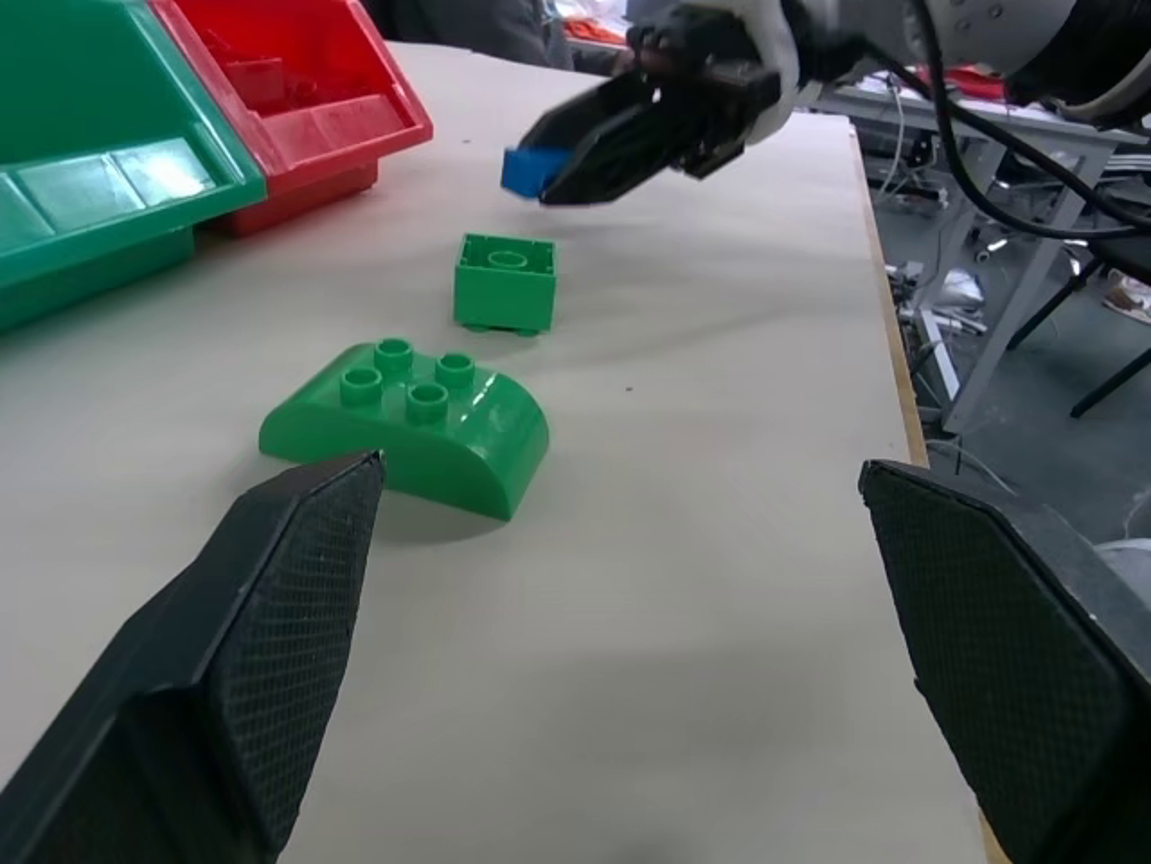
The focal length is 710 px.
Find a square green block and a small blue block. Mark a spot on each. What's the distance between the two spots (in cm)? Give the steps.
Square green block: at (506, 274), depth: about 22.1 cm
Small blue block: at (529, 170), depth: about 29.5 cm
Offset in the image plane: about 6.1 cm
Depth offset = 29.5 - 22.1 = 7.4 cm
Distance = sqrt(offset in the image plane^2 + depth offset^2) = sqrt(6.1^2 + 7.4^2) = 9.6 cm
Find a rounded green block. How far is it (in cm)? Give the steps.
Location: (457, 431)
Edges: (302, 387), (543, 454)
Size in pixels = sqrt((543 - 302)^2 + (454 - 387)^2) = 250 px
Physical size: about 5.8 cm
Depth = focal length * physical size / size in pixels = 710 * 5.8 / 250 = 16.5 cm
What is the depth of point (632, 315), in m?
0.253
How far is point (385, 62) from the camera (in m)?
0.319
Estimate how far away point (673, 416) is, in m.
0.202
